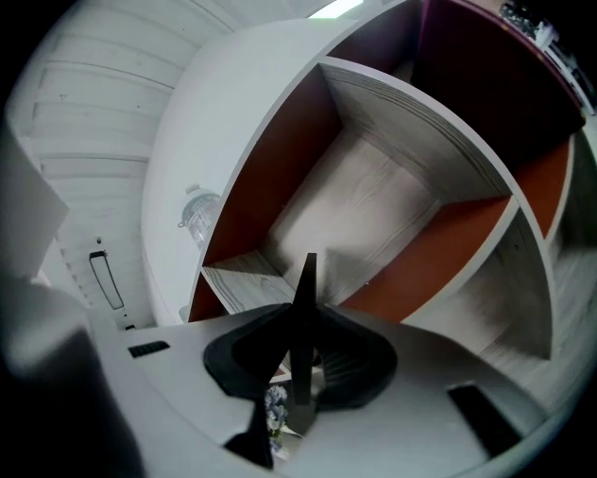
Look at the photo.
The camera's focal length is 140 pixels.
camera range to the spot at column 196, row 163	40.9 centimeters
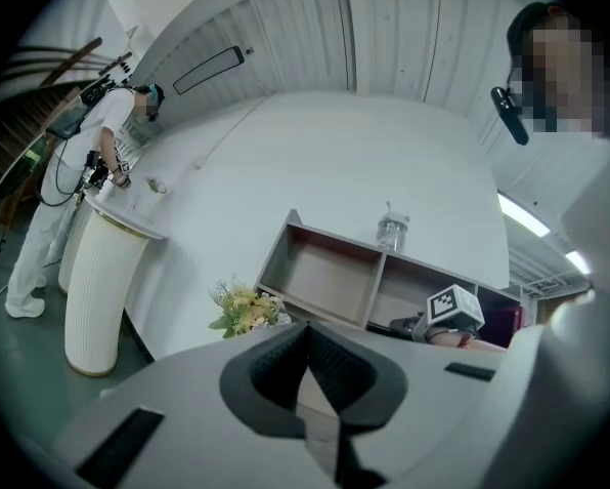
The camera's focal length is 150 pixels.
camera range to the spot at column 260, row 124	105.2 centimeters
